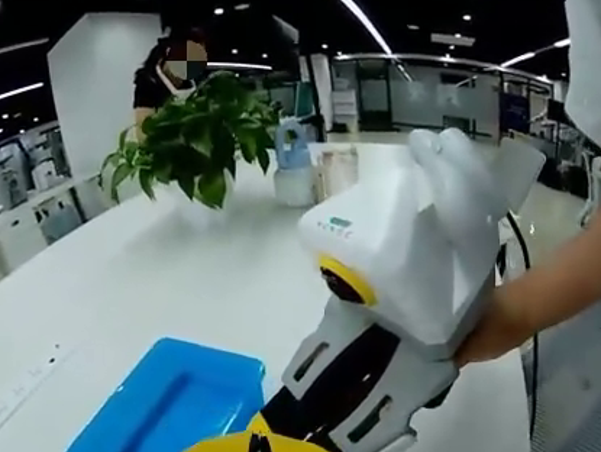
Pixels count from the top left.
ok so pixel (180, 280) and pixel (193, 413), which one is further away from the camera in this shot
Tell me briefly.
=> Pixel (180, 280), by depth.
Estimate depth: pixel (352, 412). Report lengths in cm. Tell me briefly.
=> I'd estimate 12.2 centimetres.
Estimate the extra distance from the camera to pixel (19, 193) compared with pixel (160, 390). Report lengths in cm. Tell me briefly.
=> Around 186.3 centimetres deeper.
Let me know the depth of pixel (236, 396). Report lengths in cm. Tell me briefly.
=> 26.5 centimetres.
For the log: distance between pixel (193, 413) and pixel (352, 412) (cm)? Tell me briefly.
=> Estimated: 20.3 centimetres.
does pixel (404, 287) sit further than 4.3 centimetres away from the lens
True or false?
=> true
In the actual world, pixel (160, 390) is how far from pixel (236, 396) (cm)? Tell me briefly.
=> Roughly 8.2 centimetres in a straight line.
